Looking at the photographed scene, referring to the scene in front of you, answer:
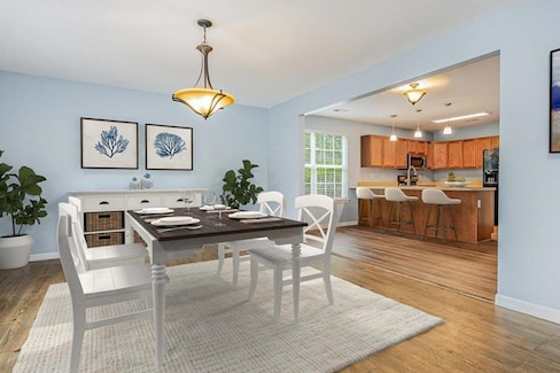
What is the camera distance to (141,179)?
16.2 ft

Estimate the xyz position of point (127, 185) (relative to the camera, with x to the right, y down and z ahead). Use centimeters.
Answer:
(-230, -2, 489)

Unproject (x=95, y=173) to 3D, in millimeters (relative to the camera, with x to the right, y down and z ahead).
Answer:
(-2668, -186, 4702)

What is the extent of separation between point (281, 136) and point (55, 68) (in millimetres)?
3281

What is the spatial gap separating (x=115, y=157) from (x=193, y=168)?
1154 millimetres

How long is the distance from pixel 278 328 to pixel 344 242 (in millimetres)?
3162

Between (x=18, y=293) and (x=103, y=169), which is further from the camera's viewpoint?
(x=103, y=169)

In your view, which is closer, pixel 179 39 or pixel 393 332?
pixel 393 332

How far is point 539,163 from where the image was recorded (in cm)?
222

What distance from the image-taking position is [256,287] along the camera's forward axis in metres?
2.98

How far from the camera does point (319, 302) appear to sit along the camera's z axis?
2599 mm

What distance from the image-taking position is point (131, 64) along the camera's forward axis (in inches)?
152

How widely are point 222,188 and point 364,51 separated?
134 inches

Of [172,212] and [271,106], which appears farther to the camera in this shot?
[271,106]

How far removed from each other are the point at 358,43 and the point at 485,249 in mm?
3644

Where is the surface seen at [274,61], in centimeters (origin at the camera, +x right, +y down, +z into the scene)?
(-5, -149, 366)

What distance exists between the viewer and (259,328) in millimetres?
2186

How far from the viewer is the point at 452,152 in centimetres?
831

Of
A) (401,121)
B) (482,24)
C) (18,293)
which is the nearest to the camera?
(482,24)

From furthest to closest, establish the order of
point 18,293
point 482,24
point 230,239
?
point 18,293, point 482,24, point 230,239

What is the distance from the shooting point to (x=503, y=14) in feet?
7.84

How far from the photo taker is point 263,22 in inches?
108

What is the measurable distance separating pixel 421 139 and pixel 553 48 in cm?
679
